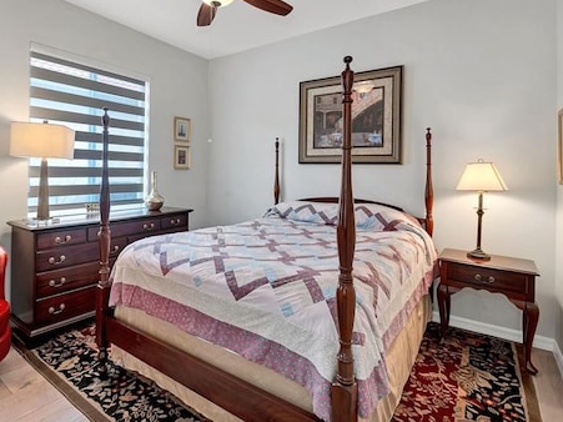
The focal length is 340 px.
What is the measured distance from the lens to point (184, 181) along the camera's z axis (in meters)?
4.37

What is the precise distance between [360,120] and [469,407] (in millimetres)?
2521

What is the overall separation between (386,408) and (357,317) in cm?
64

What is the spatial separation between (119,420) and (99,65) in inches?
125

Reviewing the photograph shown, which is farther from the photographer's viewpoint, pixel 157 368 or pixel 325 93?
pixel 325 93

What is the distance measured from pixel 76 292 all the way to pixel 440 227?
3.26 m

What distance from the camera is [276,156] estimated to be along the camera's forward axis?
4.03 m

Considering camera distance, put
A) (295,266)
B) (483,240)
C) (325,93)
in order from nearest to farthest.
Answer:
(295,266) < (483,240) < (325,93)

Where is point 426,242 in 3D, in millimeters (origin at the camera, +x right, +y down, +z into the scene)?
(1170, 252, 2965)

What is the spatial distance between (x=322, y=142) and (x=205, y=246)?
2.13m

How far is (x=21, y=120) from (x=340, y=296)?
3.00m

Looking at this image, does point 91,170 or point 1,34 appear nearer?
point 1,34

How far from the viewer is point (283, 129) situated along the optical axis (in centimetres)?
407

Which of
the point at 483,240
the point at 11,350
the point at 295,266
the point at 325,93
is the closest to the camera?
the point at 295,266

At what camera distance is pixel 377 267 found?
6.39ft

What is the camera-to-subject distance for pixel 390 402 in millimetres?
1871

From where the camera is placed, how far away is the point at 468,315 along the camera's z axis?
10.6 ft

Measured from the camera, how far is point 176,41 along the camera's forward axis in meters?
3.93

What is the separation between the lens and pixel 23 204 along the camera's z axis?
8.95 feet

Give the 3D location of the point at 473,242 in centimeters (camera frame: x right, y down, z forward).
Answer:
(165, 27, 319)

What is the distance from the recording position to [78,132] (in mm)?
3149

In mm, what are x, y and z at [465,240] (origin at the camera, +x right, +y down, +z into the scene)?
(1596, 247, 3220)

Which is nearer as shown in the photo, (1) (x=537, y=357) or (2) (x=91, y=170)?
(1) (x=537, y=357)
